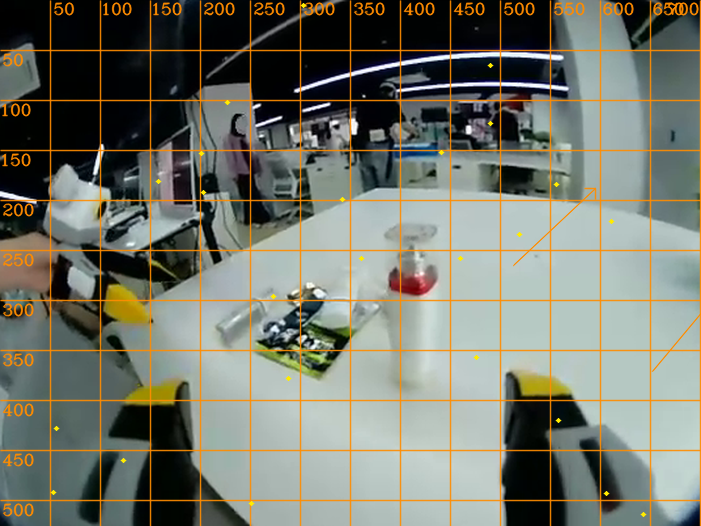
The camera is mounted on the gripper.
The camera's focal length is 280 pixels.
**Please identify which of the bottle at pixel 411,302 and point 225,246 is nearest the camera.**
the bottle at pixel 411,302

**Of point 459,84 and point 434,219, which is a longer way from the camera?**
point 459,84

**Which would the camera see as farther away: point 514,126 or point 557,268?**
point 514,126

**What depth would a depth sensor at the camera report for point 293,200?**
3.50 metres

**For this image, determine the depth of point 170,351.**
0.35 metres

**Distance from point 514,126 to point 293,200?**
3.34 metres

